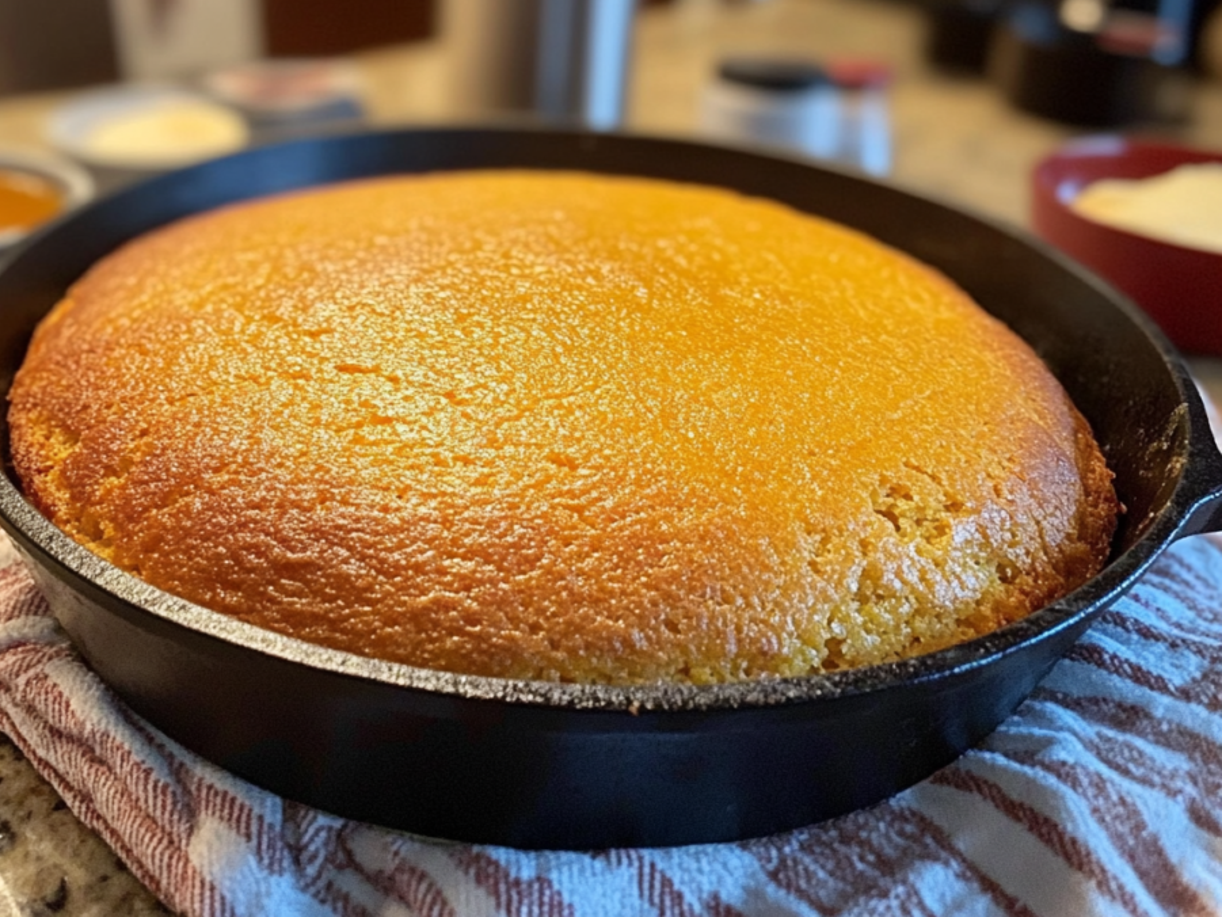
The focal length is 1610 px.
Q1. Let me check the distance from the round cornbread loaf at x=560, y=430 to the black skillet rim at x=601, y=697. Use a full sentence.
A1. The Euclidean distance from the round cornbread loaf at x=560, y=430 to the black skillet rim at x=601, y=697 measures 74mm.

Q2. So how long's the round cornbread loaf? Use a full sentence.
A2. The maximum extent of the round cornbread loaf is roughly 262mm.

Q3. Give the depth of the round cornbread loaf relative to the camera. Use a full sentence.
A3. Relative to the camera, the round cornbread loaf sits at a depth of 378mm.

